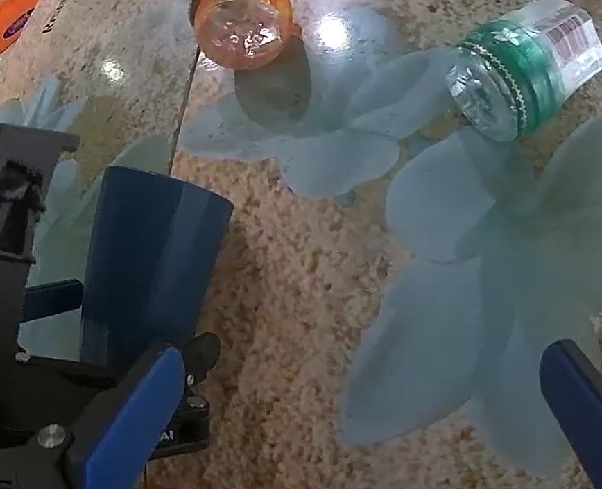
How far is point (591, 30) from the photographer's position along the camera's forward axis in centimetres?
16.8

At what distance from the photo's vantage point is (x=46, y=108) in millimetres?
354

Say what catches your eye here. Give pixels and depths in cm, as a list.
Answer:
- cup (152,263): 20.1 cm

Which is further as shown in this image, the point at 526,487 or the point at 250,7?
the point at 250,7

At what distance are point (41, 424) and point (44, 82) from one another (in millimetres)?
394

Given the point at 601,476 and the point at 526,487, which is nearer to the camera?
the point at 601,476

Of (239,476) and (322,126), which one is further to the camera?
(322,126)

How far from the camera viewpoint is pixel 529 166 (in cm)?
21.7

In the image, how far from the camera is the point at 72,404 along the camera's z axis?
0.13 metres

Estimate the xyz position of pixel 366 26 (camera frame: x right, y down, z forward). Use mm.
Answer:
(43, -155, 272)

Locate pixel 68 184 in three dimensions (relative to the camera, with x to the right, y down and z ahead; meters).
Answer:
(-0.195, -0.046, 0.314)

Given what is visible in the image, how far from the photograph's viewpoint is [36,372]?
0.13m

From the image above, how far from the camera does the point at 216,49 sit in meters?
0.27

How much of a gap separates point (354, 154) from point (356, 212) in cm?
3.7

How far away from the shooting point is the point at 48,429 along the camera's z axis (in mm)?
76

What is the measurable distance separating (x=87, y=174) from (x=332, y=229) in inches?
8.18

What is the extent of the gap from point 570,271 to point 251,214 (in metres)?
0.19

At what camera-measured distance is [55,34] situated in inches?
15.46
